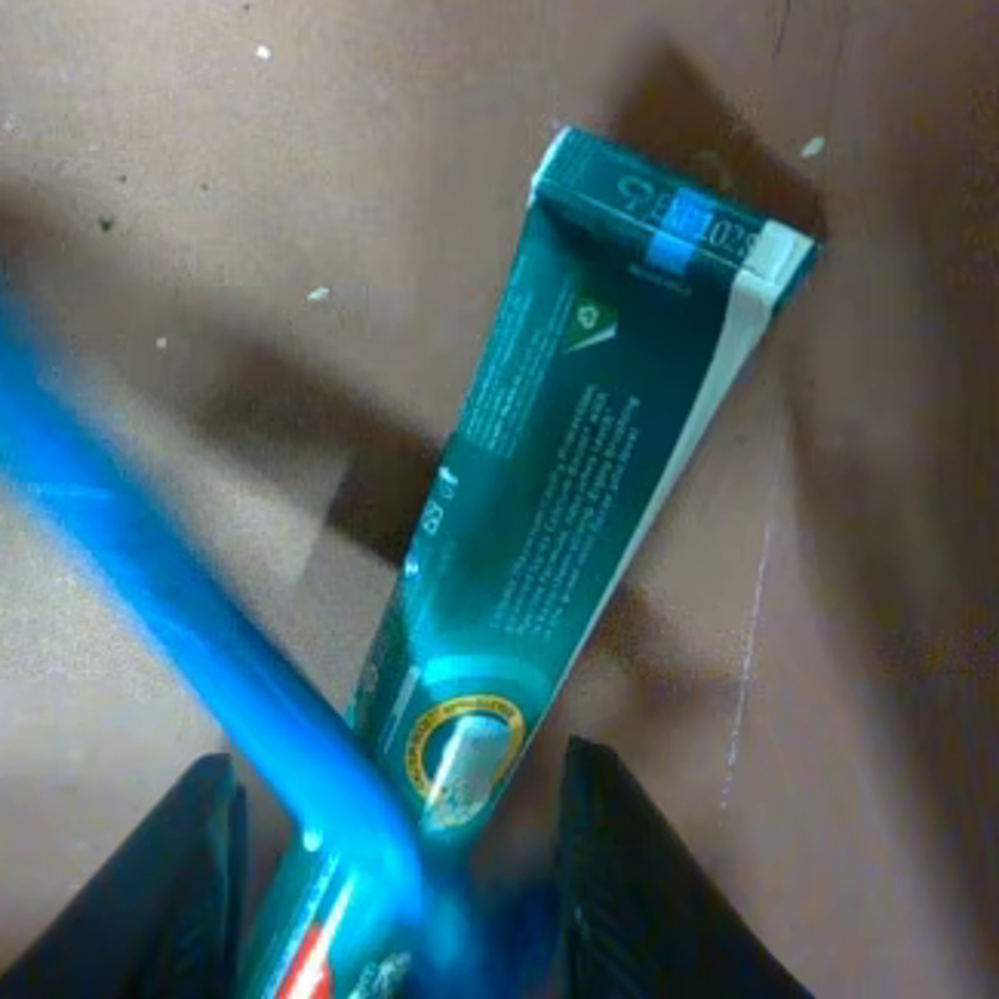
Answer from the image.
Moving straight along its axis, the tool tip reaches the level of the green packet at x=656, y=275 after 1.8 cm.
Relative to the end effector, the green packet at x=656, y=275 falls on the right.
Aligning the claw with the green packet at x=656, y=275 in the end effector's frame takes 2.7 cm to the right and 4.7 cm up.
